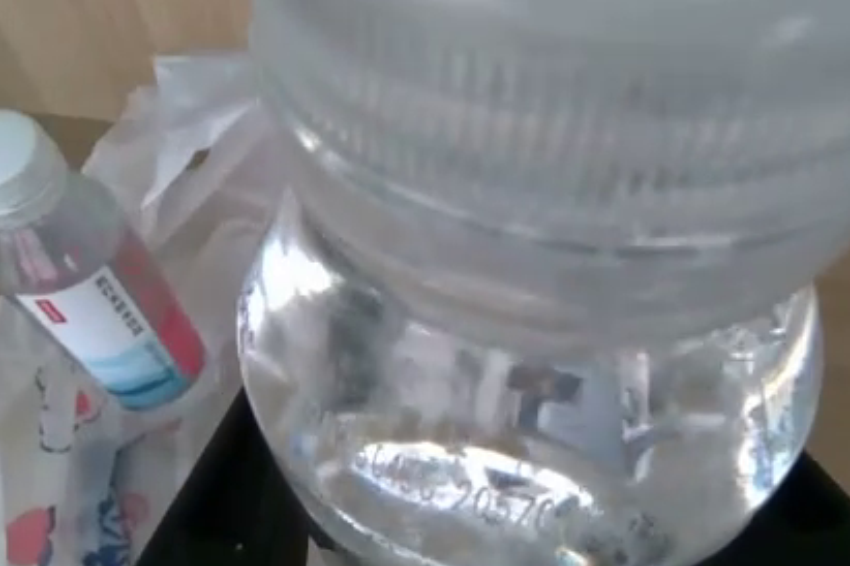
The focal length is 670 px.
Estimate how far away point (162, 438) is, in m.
0.38
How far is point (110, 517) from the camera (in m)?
0.35
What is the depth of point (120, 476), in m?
0.36
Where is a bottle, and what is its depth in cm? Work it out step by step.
Location: (61, 255)
Opposite edges: (19, 307), (116, 205)
Apparent size = sqrt((116 - 19)**2 + (307 - 205)**2) = 141 px
Real size ~ 5.5 cm
Depth = focal length * real size / apparent size = 670 * 5.5 / 141 = 26.1 cm
